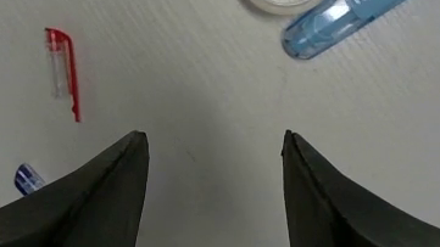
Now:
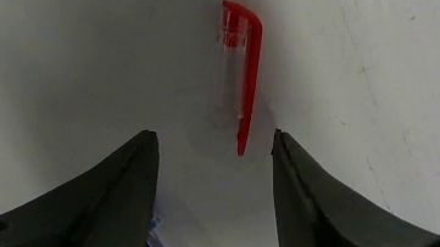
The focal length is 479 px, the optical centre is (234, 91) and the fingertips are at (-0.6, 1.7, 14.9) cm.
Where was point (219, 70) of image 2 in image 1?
[53, 68]
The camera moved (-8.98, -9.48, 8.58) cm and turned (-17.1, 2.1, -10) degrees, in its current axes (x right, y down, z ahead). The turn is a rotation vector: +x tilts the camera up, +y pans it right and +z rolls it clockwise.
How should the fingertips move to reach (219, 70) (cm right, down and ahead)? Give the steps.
In image 1: (53, 68)
Lens distortion: small
With the camera's turn undone = (53, 68) rotated by (17.1, -2.1, 10) degrees = (39, -119)
Shift in y = -119 - 70 = -189 px
Pixels from centre = -119 - 91 = -210 px
Depth = (focal length * move down - pixels from centre * move ahead) / shift = (479 * (-9.48) - (-210) * 8.58) / (-189) = (-4540.92 - (-1801.8)) / (-189) = -2739.12 / (-189) = 14.5 cm
Right of the camera = (x - centre x) * depth / focal length = (219 - 234) * 14.5 / 479 = -0.5 cm
Down from the camera = (y - centre y) * depth / focal length = (70 - 91) * 14.5 / 479 = -0.6 cm
Offset = (right, down, depth) - fingertips = (-0.5, -0.6, 14.5) - (-0.6, 1.7, 14.9) = (0.1, -2.3, -0.4) cm
Would the fingertips close on that exact spot? maybe
